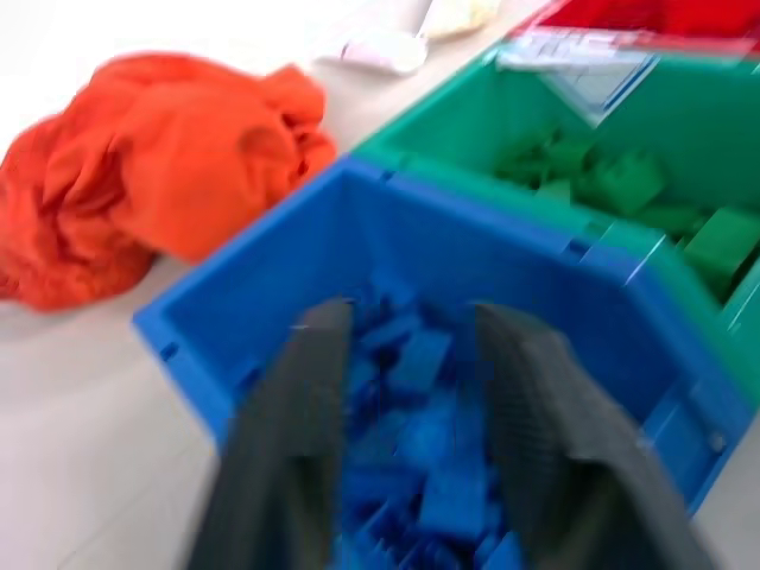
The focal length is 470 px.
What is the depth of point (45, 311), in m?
0.357
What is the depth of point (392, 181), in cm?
20.8
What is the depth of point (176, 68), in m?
0.302
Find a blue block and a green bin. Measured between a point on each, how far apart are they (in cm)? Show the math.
Blue block: pixel (412, 377), depth ≈ 20.7 cm
Green bin: pixel (511, 101), depth ≈ 28.5 cm
Difference across the image ≈ 16.7 cm
Depth difference = 28.5 − 20.7 = 7.8 cm
Straight-line distance = √(difference across the image² + depth difference²) = √(16.7² + 7.8²) = 18.4 cm
